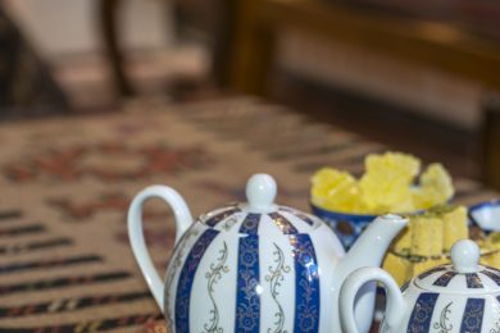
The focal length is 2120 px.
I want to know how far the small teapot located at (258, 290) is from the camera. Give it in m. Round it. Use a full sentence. The depth at the small teapot located at (258, 290) is 1.3 meters.
